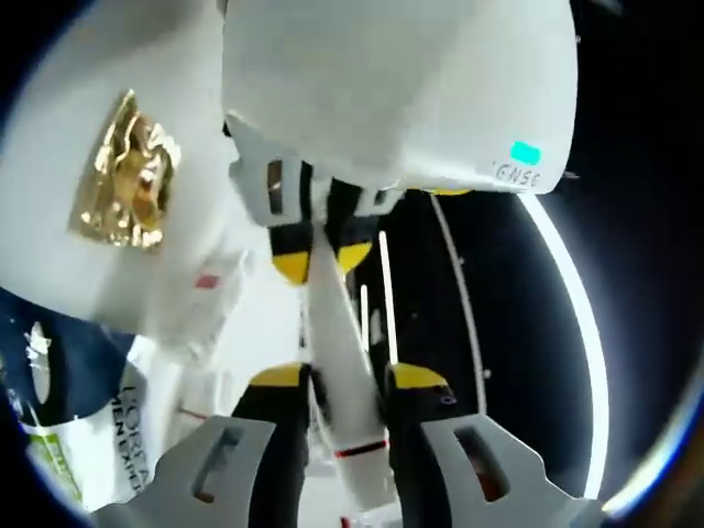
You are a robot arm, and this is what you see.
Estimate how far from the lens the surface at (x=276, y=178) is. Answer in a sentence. The camera is 0.088 m from the surface at (x=276, y=178).
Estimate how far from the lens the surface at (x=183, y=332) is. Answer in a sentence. The camera is 0.101 m from the surface at (x=183, y=332).
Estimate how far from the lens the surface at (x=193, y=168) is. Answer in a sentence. The camera is 0.123 m from the surface at (x=193, y=168).
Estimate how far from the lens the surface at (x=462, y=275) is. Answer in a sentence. The camera is 2.966 m from the surface at (x=462, y=275).
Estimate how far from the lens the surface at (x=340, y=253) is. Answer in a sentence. The camera is 0.136 m from the surface at (x=340, y=253).
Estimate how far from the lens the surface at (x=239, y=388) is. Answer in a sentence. The camera is 0.229 m from the surface at (x=239, y=388).
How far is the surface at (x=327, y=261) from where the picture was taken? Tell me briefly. 0.131 m from the camera.
